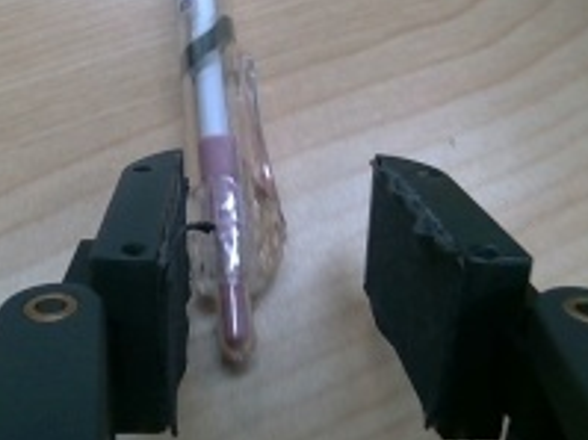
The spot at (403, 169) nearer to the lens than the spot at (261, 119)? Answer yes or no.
Yes
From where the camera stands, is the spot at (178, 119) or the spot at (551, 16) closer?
The spot at (178, 119)
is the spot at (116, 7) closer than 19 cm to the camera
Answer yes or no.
Yes
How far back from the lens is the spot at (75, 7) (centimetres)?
~13.4 cm
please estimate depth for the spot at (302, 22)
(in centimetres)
~13.9 cm
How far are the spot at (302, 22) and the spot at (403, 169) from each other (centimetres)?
~6.0 cm
